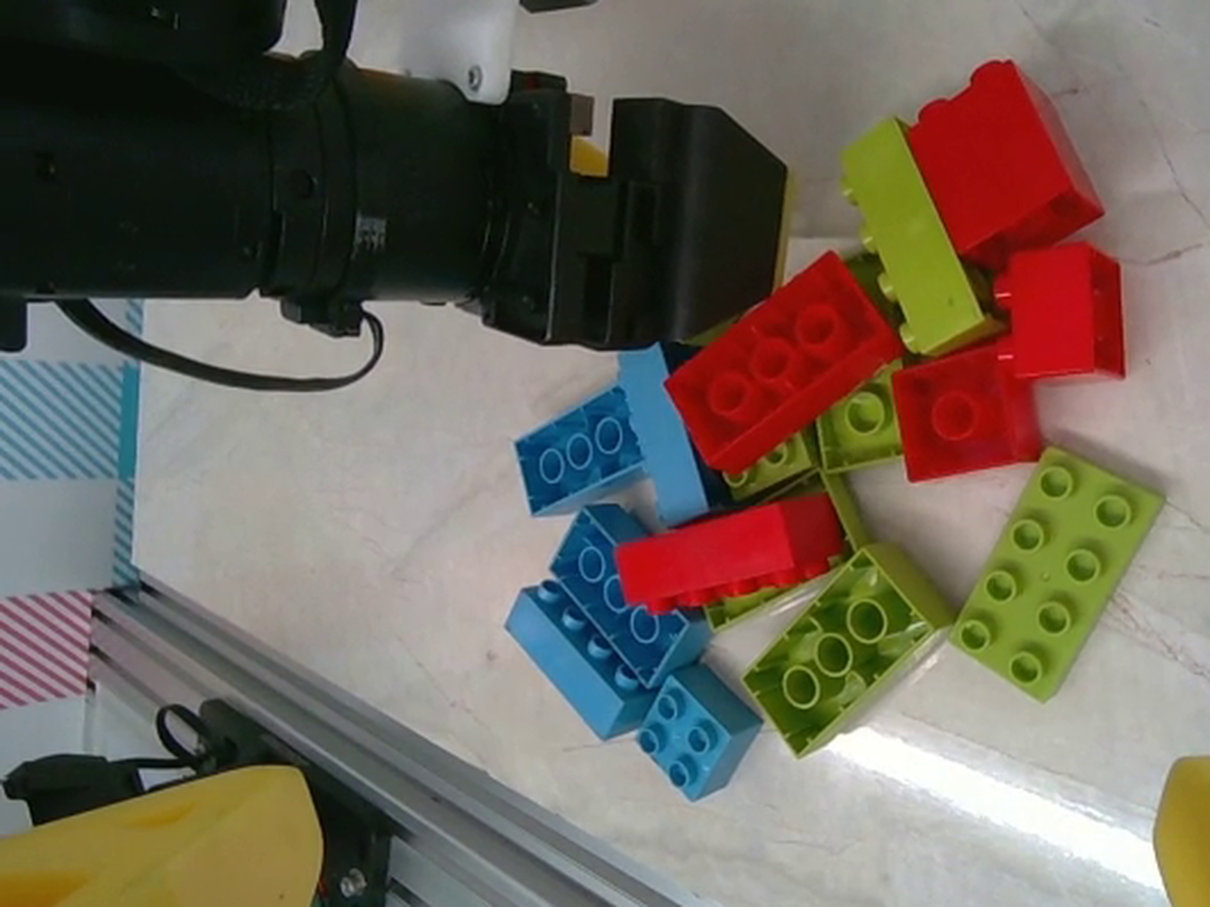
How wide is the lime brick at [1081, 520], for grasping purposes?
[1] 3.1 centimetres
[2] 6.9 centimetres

[1] 3.1 centimetres

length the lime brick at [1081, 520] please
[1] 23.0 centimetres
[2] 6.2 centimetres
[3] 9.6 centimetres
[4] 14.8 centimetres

[2] 6.2 centimetres

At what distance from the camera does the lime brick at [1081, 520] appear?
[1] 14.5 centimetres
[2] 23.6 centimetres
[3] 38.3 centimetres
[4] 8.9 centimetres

[2] 23.6 centimetres

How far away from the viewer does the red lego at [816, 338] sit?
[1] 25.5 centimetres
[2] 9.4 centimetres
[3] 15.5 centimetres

[1] 25.5 centimetres

